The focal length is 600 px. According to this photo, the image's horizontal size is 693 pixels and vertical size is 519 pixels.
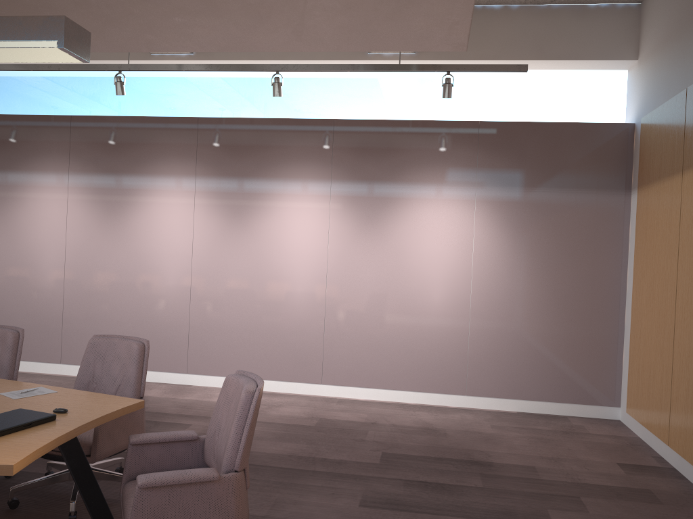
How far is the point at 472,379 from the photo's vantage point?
6.35m

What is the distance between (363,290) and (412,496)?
286 cm

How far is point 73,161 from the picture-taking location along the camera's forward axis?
6997mm

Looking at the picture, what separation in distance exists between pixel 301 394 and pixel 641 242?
3.80 metres

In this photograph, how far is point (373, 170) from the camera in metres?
6.50

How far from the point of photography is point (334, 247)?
21.5 ft

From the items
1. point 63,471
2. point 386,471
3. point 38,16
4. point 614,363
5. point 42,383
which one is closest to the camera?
point 38,16

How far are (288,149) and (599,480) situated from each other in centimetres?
439

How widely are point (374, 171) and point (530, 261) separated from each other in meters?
1.90

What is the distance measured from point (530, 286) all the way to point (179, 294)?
12.7ft

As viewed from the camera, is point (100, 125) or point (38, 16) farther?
point (100, 125)

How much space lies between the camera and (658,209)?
17.5 ft

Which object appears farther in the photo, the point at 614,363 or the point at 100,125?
the point at 100,125

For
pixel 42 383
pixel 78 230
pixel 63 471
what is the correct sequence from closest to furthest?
1. pixel 63 471
2. pixel 42 383
3. pixel 78 230

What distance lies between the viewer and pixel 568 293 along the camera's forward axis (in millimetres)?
6210

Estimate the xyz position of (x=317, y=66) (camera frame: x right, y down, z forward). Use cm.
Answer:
(-25, -170, 527)

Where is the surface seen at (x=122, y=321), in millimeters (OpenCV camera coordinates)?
(-2585, 714, 6916)

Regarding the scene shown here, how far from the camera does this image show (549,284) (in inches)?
246

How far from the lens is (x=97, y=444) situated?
3389 mm

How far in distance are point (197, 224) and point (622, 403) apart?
4.90m

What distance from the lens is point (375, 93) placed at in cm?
682

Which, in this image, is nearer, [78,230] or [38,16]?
[38,16]

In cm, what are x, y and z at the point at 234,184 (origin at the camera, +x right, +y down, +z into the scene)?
(-125, -84, 672)
